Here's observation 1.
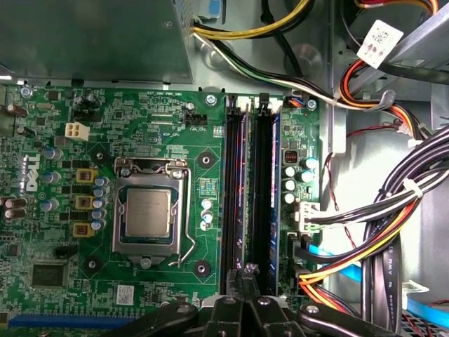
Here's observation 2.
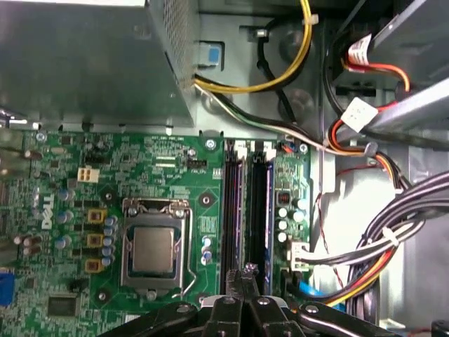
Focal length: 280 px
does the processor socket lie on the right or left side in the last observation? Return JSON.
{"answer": "left"}
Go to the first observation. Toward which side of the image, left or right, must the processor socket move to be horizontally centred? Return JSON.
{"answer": "right"}
